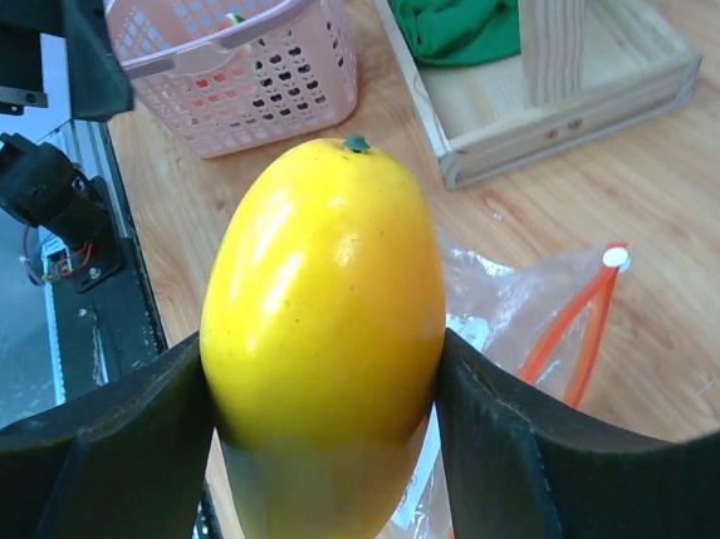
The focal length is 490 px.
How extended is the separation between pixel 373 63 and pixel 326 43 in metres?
0.153

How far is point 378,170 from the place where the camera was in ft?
0.362

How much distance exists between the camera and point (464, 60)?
570mm

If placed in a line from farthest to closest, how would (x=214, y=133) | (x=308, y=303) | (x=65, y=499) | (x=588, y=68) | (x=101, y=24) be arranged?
1. (x=214, y=133)
2. (x=588, y=68)
3. (x=101, y=24)
4. (x=308, y=303)
5. (x=65, y=499)

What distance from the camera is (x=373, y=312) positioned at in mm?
101

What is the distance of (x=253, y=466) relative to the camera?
11.1 centimetres

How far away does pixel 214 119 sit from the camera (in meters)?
0.577

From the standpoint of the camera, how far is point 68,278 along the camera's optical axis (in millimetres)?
616

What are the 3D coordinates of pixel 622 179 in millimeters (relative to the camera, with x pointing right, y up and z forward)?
(238, 82, 446)

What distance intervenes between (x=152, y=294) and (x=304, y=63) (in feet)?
1.021

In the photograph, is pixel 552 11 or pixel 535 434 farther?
pixel 552 11

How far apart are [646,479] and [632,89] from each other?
48.1 cm

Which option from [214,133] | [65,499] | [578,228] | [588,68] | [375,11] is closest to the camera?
[65,499]

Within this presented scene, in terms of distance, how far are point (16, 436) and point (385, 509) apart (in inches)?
3.60

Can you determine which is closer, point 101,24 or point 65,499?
point 65,499

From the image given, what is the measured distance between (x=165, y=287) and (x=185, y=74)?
0.769 ft

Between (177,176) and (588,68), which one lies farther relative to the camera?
(177,176)

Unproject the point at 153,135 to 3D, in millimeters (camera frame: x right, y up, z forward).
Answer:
(-311, 203, 729)

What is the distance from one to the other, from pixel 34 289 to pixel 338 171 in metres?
0.676

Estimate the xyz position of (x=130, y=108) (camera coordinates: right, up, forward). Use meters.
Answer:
(-0.133, 0.093, 0.278)

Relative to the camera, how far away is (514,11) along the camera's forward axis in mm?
573

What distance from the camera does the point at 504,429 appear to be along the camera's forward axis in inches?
3.12

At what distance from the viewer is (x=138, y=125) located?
0.757 metres
